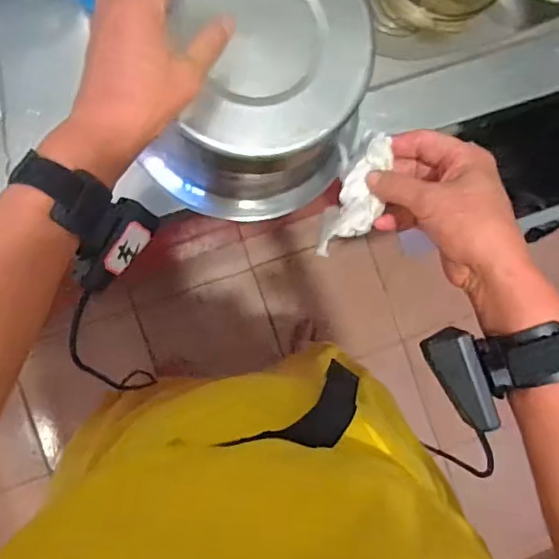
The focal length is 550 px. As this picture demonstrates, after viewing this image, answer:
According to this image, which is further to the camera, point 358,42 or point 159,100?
point 358,42

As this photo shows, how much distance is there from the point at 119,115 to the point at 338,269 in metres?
0.997

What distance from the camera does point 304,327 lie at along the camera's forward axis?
1.315 m

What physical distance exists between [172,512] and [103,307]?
101.0 cm

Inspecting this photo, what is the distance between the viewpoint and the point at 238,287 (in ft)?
4.290

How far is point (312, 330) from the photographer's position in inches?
51.64

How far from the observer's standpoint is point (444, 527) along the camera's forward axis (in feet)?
0.931

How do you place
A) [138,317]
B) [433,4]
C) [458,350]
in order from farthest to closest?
[138,317] → [433,4] → [458,350]

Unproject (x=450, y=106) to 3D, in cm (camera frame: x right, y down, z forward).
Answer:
(19.0, -19.2, 62.4)

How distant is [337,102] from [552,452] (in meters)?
0.307

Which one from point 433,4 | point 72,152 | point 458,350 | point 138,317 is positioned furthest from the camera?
point 138,317

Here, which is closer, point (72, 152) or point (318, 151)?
point (72, 152)

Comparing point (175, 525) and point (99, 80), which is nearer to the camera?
point (175, 525)

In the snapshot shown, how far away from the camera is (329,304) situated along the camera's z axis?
1.317 metres

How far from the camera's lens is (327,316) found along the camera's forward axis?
1.313 metres

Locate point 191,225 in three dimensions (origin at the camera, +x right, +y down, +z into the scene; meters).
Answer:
(-0.206, -0.126, 1.284)

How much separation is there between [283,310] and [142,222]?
3.097 feet

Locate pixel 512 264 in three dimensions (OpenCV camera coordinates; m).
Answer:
(0.148, -0.009, 0.353)

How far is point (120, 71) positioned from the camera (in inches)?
13.35

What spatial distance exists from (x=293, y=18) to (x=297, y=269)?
0.876 meters

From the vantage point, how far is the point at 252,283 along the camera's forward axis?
1311 mm

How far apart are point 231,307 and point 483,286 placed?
3.197ft

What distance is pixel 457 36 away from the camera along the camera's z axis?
0.803 metres
